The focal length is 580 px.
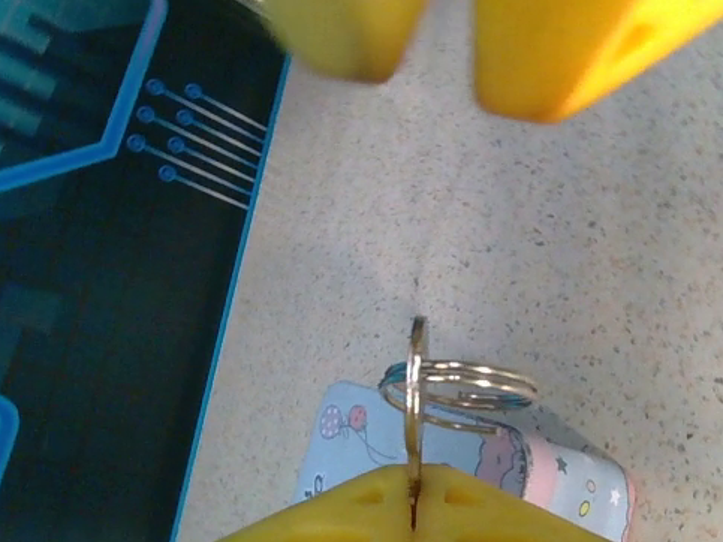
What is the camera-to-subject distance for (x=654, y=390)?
23.1cm

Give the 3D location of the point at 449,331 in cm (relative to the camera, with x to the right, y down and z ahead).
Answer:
(5.2, 3.6, 34.0)

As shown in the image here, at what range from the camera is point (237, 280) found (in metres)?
0.66

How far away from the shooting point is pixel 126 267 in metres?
0.60

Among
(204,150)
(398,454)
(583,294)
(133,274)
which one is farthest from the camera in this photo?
(204,150)

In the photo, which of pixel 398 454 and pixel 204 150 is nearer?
pixel 398 454

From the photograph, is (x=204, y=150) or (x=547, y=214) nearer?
(x=547, y=214)

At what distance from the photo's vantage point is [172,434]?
59.4 centimetres

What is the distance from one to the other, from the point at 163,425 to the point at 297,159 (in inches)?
11.77

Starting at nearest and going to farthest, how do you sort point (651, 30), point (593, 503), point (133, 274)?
point (651, 30) → point (593, 503) → point (133, 274)

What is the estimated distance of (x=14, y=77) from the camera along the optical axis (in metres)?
0.58

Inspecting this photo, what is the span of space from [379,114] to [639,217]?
0.28 metres

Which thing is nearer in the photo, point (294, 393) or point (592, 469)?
point (592, 469)

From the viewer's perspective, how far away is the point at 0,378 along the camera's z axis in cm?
51.8

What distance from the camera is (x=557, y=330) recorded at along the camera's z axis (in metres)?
0.28

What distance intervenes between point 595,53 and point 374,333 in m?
0.34

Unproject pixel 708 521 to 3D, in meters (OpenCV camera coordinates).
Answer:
(0.125, 0.091, 0.198)

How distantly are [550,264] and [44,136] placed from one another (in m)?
0.51

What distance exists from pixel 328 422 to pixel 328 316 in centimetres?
18.3

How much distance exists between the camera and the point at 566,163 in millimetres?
312

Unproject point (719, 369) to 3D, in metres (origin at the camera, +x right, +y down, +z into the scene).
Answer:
(0.138, 0.038, 0.213)

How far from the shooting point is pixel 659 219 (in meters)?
0.26
